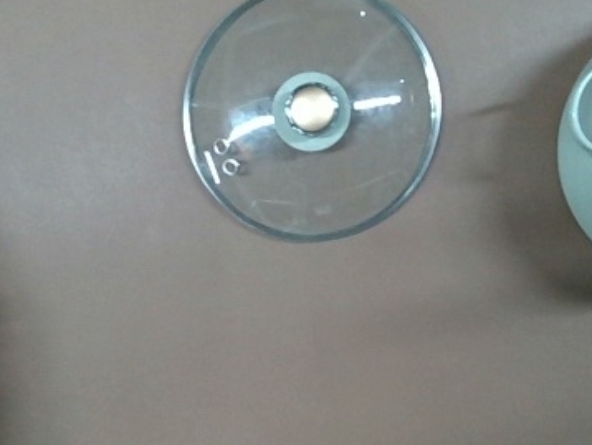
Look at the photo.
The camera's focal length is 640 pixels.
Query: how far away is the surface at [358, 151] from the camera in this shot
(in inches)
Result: 25 inches.
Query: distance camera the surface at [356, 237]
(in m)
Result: 0.63 metres.
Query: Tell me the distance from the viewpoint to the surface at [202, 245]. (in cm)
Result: 62 centimetres.
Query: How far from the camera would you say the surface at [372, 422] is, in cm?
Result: 64 centimetres.
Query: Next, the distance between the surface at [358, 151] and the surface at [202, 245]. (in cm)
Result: 17 centimetres.
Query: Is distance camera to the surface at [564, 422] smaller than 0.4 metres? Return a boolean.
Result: False
